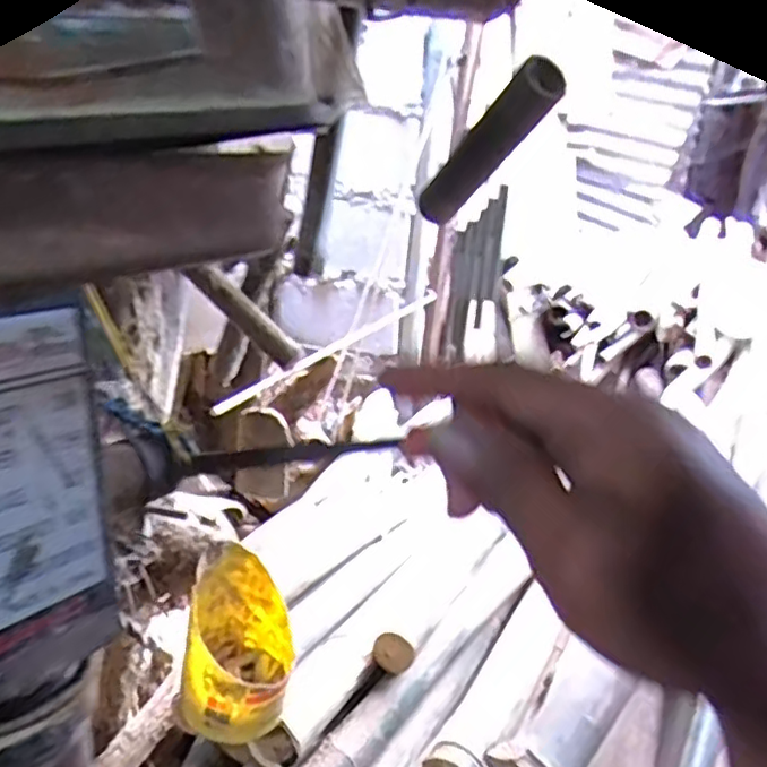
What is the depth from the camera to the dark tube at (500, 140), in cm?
56.8
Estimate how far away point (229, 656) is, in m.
0.567
